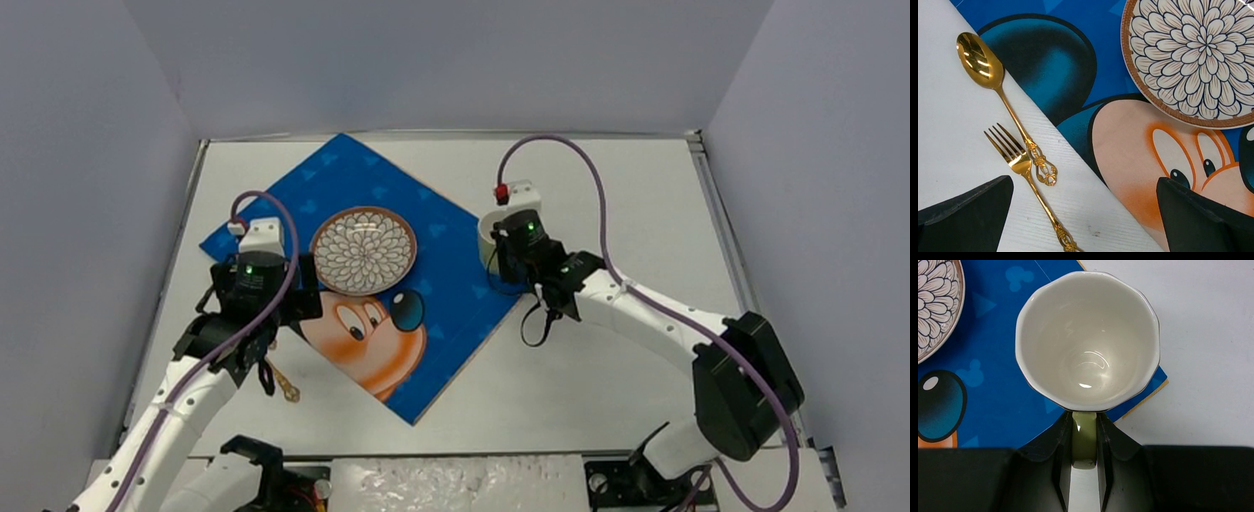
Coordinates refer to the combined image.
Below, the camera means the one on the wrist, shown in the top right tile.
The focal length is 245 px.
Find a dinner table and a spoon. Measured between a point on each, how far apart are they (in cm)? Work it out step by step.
Dinner table: pixel (940, 144), depth ≈ 30.1 cm
Spoon: pixel (996, 81), depth ≈ 29.2 cm
Offset across the image ≈ 10.6 cm
Depth offset = 30.1 - 29.2 = 0.9 cm
Distance = √(offset across the image² + depth offset²) = √(10.6² + 0.9²) = 10.6 cm
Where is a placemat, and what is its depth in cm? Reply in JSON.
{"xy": [1083, 56], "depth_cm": 29.4}
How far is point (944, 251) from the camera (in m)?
0.08
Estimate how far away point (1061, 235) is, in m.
0.29
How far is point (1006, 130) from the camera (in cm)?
29.3
